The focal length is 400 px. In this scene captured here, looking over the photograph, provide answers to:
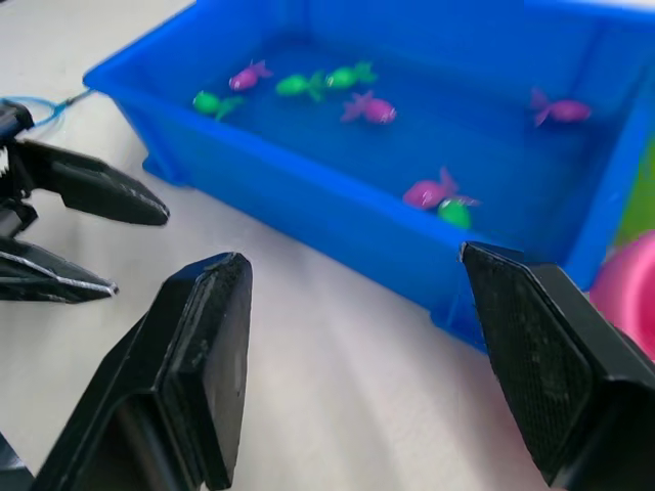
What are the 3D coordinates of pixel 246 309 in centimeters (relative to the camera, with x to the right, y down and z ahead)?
(-1.8, 1.5, 8.8)

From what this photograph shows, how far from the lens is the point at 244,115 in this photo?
317 mm

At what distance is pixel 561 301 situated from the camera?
6.4 centimetres

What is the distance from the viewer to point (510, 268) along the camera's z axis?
0.250 ft

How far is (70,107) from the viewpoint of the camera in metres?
0.376

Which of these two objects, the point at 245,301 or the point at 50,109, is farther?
the point at 50,109

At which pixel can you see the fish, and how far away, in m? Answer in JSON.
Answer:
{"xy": [369, 106], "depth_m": 0.299}

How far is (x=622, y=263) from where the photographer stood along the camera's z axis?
0.496 ft

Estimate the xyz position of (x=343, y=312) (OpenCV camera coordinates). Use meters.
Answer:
(0.009, 0.040, 0.232)

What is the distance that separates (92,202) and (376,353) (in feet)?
0.556

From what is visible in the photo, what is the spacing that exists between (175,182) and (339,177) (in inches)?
6.04

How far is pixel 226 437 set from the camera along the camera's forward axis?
6.7cm

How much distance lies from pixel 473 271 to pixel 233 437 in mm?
65

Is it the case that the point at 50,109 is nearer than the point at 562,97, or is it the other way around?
the point at 562,97

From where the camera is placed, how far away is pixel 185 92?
0.934 feet

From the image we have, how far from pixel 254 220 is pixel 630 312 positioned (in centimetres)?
21.1

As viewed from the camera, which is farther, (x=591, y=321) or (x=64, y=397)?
(x=64, y=397)

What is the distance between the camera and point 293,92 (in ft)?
1.047
